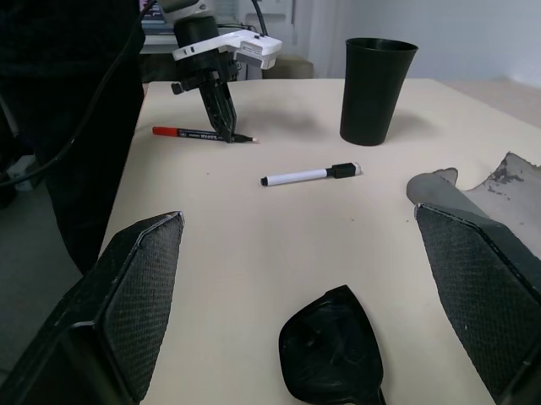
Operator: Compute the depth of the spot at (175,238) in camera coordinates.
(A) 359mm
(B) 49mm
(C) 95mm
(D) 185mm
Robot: C
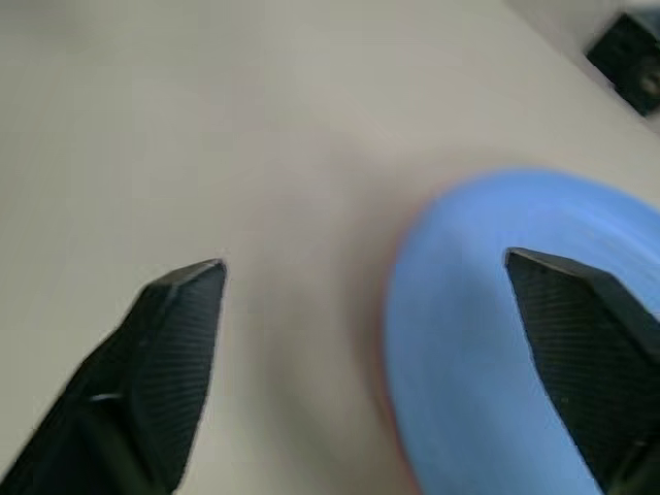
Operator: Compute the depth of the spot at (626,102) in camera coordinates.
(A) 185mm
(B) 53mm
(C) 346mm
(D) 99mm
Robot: C
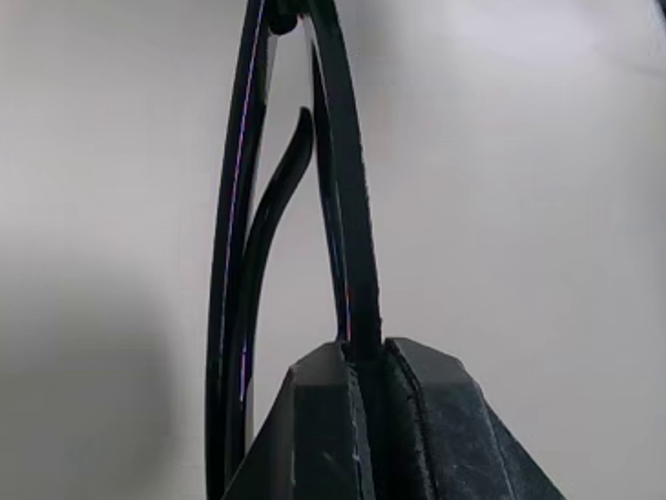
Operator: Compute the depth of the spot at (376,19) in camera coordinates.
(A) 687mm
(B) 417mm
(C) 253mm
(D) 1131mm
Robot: C
